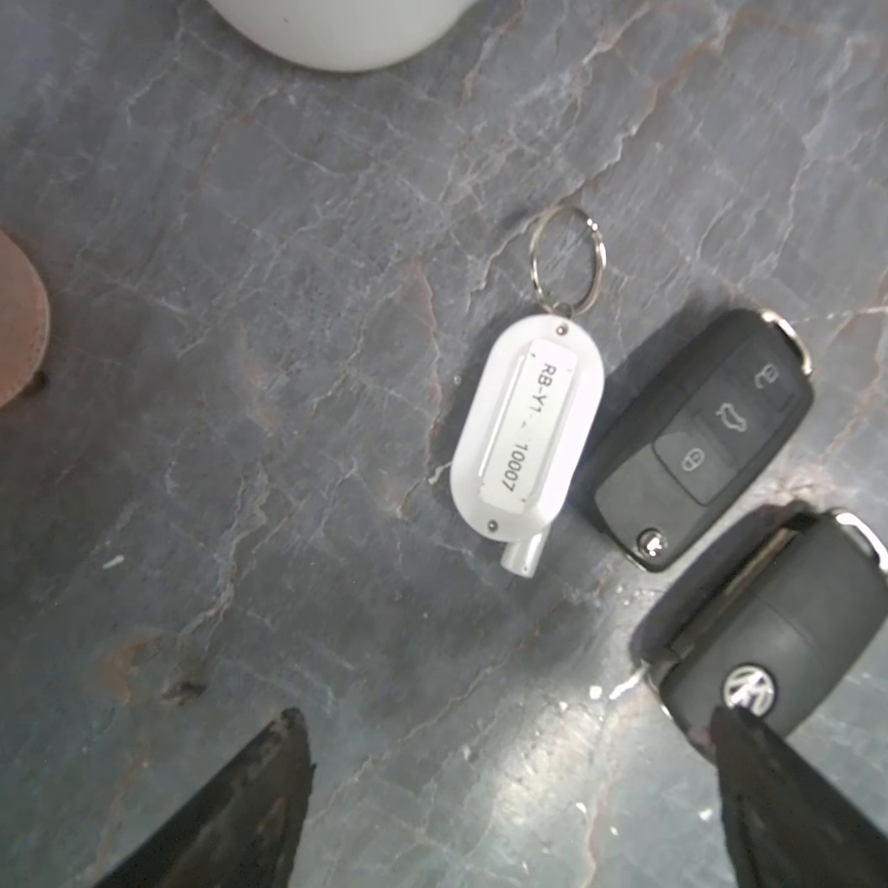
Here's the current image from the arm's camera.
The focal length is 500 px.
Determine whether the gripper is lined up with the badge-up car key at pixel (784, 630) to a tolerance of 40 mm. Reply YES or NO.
NO
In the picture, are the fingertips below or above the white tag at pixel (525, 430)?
below
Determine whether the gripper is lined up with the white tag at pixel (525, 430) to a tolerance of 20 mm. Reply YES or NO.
NO
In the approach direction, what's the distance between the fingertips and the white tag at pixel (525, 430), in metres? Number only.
0.049
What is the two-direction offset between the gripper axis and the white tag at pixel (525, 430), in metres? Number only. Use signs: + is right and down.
[0.004, -0.037]
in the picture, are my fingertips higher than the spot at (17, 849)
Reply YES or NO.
YES
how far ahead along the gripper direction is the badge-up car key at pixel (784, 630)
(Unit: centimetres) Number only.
2.7
